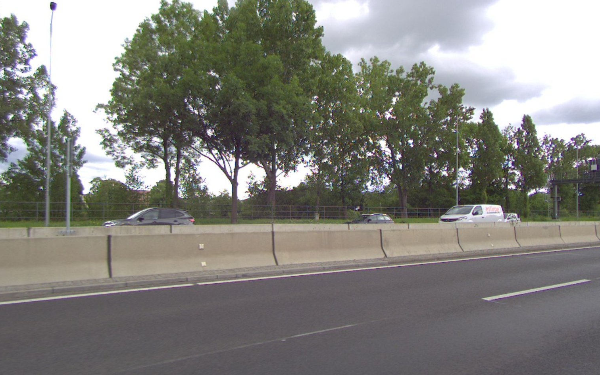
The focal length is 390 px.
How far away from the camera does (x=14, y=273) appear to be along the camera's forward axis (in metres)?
5.95

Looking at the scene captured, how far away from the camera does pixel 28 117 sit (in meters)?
27.1

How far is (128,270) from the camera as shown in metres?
6.95

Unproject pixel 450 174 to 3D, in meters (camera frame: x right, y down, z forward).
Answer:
(21.15, -1.75, 56.60)

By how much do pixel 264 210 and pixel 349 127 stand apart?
11123 millimetres

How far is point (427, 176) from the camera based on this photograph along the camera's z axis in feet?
177

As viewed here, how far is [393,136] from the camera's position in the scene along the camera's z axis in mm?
43703

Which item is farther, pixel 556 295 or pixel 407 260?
pixel 407 260

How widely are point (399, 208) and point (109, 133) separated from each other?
33.8 metres

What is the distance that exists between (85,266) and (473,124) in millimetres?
60047

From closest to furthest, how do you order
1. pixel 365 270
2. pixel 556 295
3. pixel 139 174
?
1. pixel 556 295
2. pixel 365 270
3. pixel 139 174

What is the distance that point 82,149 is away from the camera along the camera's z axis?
104ft

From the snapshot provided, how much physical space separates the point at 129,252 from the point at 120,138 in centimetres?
2731

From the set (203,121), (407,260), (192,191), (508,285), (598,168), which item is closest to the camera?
(508,285)

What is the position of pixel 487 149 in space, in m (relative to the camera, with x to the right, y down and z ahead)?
(22.63, -4.35, 49.12)

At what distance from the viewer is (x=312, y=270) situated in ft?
27.1

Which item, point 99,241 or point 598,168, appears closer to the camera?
point 99,241

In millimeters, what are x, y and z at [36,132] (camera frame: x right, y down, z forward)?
(-22349, -4516, 31951)

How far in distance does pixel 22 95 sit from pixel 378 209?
40.4 metres

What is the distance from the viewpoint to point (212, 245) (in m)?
8.07

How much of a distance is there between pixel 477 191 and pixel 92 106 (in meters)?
51.3

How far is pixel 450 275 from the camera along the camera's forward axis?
27.4 ft

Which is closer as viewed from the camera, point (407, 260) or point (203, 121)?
point (407, 260)
